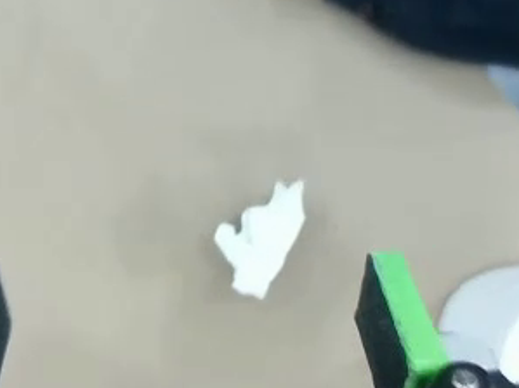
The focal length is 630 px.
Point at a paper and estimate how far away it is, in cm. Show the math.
Location: (256, 248)
Edge pixels: (234, 273), (287, 186)
Apparent size = √((287 - 234)² + (273 - 186)²) = 102 px
Actual size ≈ 8.2 cm
Distance = focal length · actual size / apparent size = 630 · 8.2 / 102 = 50.6 cm
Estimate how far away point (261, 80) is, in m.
0.52
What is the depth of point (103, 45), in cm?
52.6
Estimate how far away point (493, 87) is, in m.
0.53
